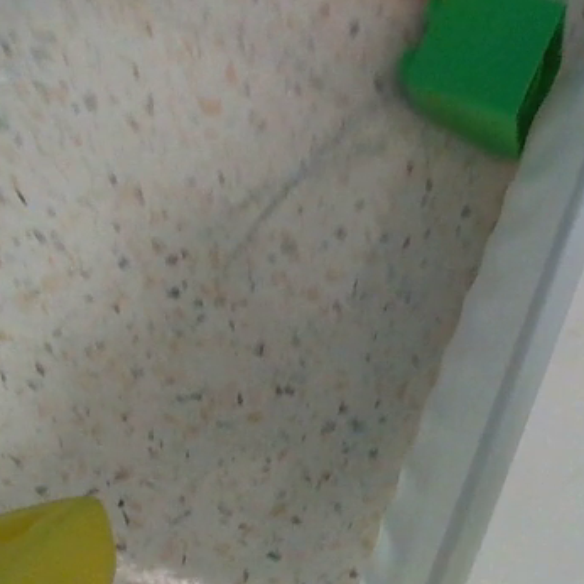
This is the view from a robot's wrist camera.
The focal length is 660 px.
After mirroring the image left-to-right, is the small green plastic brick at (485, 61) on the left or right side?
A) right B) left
B) left
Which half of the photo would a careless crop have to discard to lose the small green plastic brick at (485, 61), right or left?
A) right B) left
A) right
